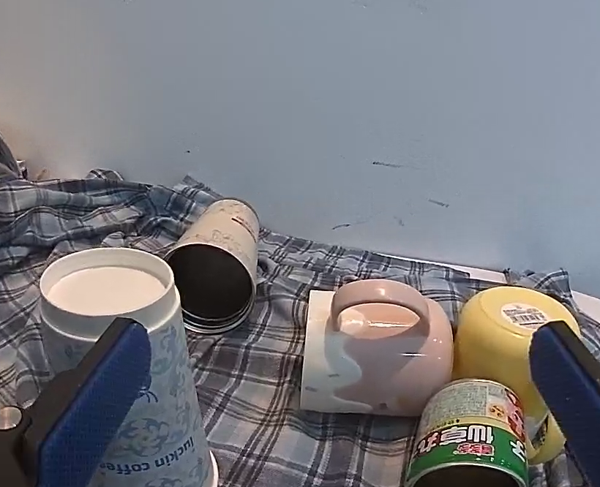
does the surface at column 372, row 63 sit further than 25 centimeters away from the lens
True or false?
True
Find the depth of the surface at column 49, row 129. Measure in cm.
60.6
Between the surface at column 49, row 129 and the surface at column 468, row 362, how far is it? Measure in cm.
65.2
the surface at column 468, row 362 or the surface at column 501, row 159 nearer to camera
surface at column 468, row 362
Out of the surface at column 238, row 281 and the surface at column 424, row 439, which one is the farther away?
surface at column 238, row 281
